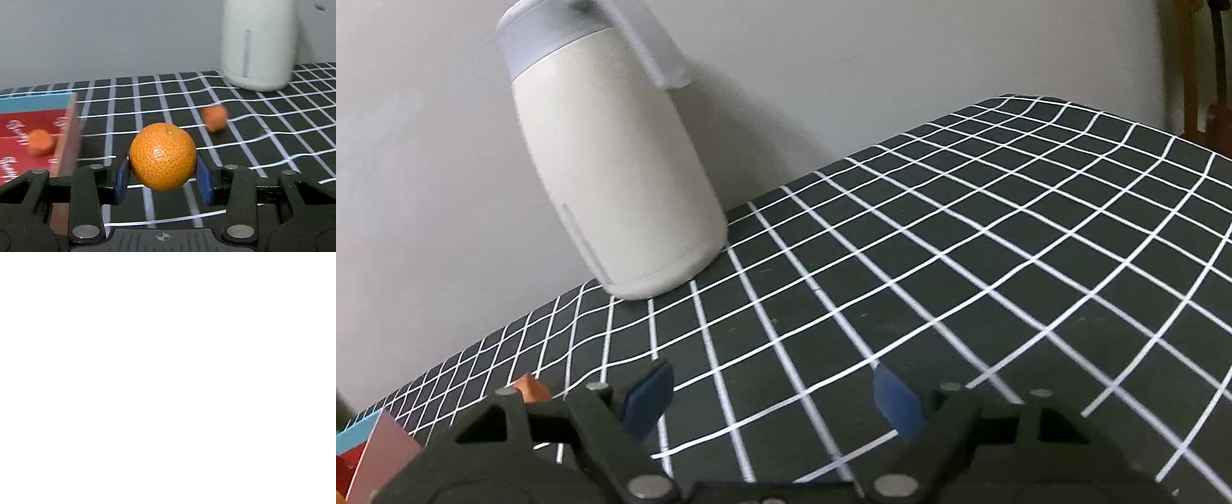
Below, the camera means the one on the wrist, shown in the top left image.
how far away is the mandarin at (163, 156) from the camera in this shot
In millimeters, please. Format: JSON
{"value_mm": 121}

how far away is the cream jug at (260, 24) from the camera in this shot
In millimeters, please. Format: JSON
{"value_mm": 356}

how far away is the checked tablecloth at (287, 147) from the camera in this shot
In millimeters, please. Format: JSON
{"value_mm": 272}

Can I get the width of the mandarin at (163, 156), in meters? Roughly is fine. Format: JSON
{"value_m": 0.03}

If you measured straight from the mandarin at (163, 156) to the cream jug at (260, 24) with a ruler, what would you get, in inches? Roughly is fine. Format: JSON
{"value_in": 12}

